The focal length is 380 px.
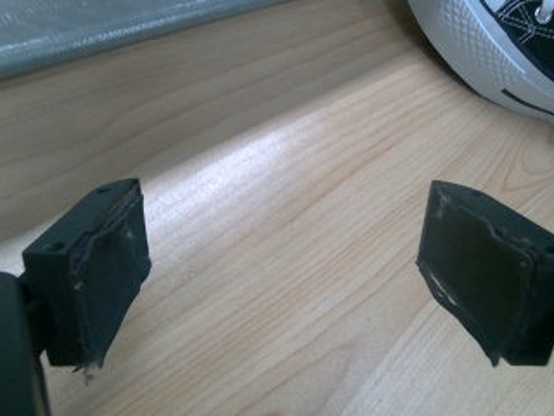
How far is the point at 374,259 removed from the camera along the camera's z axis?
6.68 inches

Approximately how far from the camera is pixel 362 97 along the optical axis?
207mm

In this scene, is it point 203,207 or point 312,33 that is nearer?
point 203,207

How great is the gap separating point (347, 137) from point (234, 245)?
84 millimetres

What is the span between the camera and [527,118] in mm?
261

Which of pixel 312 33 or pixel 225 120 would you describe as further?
pixel 312 33

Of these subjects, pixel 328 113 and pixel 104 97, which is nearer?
pixel 104 97

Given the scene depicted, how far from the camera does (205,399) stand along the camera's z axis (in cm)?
12.3

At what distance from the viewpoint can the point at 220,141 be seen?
0.534 ft

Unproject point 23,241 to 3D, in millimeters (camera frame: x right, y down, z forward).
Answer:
(-84, 11, 119)

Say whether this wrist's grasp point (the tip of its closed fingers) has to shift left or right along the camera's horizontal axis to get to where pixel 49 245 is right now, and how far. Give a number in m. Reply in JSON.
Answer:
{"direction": "left", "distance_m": 0.039}

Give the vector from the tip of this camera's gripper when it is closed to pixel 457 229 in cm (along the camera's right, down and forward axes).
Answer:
(4.3, 1.0, -1.7)

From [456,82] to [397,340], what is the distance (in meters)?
0.17

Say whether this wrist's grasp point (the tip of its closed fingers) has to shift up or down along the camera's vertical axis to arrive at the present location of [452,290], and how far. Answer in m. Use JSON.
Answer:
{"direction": "down", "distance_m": 0.025}

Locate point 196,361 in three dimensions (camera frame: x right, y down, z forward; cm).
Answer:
(-2.7, 5.2, 12.6)

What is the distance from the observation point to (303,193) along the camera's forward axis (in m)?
0.17

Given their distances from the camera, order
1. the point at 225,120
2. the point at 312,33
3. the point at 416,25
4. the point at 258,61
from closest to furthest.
the point at 225,120
the point at 258,61
the point at 312,33
the point at 416,25

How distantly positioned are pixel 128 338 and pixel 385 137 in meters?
0.15

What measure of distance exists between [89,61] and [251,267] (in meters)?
0.11

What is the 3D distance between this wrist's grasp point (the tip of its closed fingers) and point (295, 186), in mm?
61

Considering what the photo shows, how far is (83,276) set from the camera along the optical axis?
0.212 feet

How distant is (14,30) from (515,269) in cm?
18.3

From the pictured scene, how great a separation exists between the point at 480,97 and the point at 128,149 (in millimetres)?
223

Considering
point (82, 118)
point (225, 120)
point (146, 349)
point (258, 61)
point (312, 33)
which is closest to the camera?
point (146, 349)

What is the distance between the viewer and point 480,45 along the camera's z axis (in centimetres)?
22.4

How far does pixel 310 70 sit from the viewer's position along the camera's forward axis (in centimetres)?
20.0

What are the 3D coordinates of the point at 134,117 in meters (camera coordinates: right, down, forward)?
(-0.059, -0.037, 0.151)
